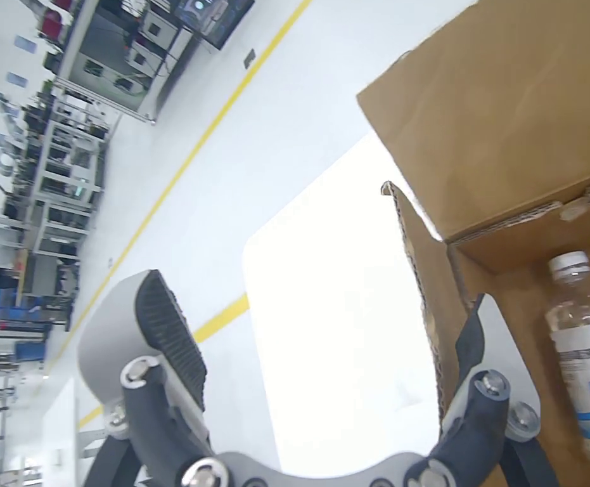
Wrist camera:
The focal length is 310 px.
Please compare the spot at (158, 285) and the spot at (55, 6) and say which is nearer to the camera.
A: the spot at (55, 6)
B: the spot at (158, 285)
B
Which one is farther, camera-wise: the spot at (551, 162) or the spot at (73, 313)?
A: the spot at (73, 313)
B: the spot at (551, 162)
A
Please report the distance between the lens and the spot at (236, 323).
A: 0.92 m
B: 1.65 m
B
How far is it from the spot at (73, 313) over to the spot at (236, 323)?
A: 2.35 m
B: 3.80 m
B
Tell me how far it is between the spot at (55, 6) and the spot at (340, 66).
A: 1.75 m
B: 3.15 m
B
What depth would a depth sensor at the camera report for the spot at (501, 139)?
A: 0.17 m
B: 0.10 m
A
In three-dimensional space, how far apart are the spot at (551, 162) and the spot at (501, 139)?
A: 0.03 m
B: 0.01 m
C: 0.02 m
A
